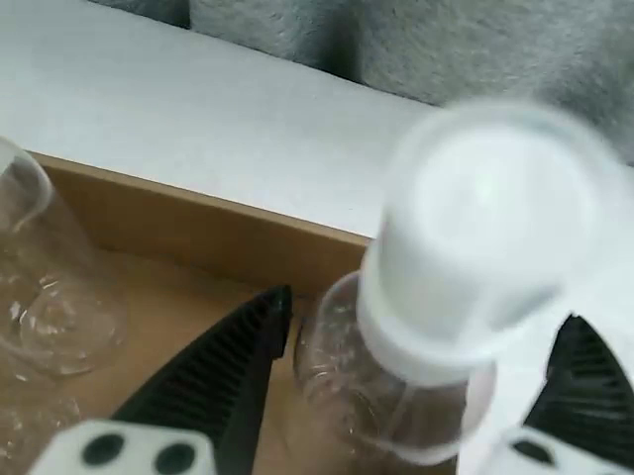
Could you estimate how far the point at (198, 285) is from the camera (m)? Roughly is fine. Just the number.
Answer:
0.20
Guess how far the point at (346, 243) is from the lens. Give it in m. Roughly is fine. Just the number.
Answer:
0.16
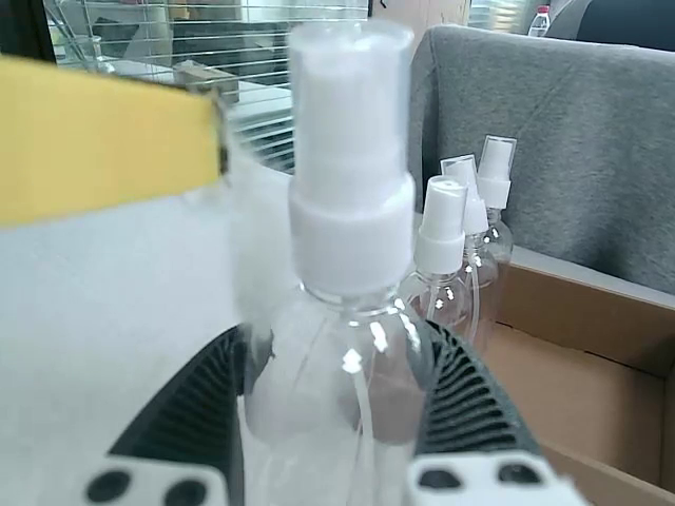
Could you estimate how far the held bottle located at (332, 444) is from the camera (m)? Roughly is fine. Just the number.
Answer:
0.10
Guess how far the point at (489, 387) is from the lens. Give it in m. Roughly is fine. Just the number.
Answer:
0.09
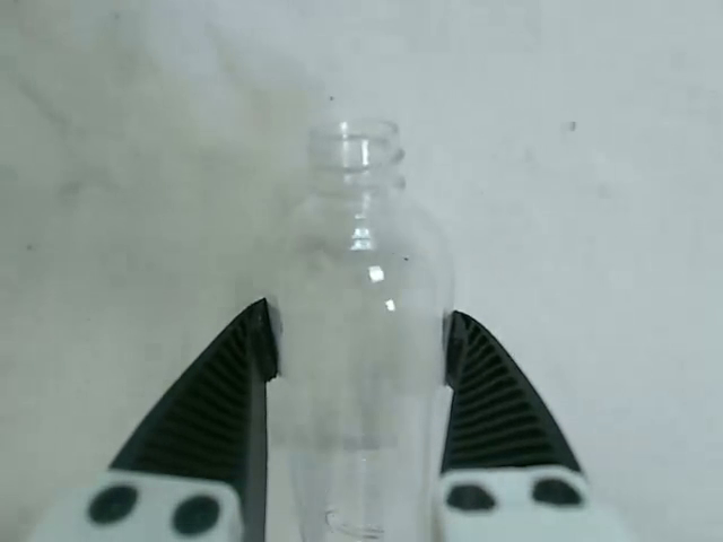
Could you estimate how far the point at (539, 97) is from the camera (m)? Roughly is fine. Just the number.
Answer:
0.13
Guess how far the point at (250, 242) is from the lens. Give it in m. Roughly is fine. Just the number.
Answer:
0.14
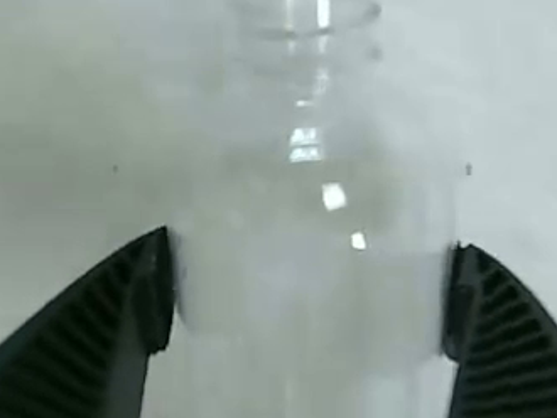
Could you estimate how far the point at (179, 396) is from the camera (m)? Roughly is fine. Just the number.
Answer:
0.16
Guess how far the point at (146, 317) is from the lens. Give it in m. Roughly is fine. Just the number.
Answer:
0.12
